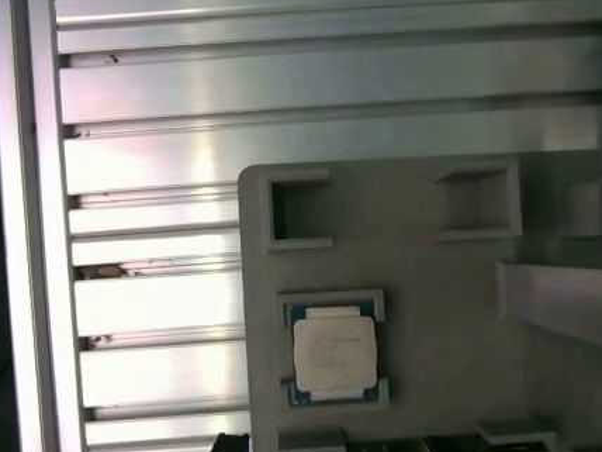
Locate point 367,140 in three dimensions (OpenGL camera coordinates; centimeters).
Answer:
(3.7, 4.8, -31.3)

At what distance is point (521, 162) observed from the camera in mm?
310

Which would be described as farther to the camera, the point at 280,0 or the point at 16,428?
the point at 16,428

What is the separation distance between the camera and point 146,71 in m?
0.31

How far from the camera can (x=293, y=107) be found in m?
0.31

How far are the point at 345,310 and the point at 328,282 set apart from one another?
0.02 meters

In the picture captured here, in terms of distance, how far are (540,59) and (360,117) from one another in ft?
0.36

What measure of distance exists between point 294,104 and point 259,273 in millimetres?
96

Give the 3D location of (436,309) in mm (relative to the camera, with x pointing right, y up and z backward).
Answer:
(75, -46, -306)

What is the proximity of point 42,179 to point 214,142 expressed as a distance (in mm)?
98

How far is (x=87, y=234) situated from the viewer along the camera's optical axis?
31.1 centimetres

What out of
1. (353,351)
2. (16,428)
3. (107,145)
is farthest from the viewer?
(16,428)

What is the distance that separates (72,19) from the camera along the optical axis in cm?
31.3

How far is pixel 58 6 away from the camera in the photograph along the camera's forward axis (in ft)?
1.02

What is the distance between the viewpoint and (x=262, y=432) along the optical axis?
0.30 meters

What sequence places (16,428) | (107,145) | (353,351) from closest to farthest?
(353,351) < (107,145) < (16,428)

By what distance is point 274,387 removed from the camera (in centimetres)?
30.2

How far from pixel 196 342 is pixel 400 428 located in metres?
0.12

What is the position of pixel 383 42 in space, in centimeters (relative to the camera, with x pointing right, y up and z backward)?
(4.7, 10.3, -31.7)

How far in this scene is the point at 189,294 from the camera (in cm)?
31.0

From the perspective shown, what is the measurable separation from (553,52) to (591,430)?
8.45 inches

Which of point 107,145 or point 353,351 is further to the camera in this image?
point 107,145

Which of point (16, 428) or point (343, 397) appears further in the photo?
point (16, 428)
